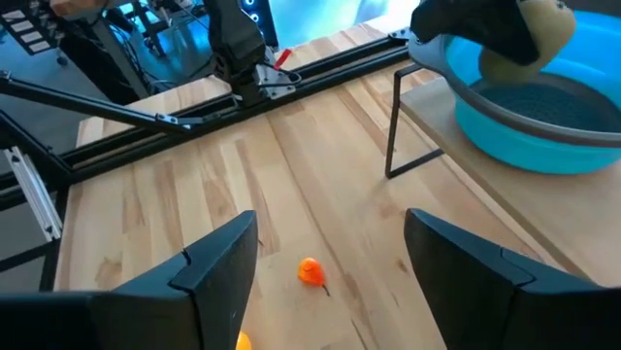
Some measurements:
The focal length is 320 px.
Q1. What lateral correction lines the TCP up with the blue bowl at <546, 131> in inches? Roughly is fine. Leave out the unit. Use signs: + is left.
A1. -6

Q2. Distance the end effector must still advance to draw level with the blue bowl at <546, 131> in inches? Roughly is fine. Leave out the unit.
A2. 4

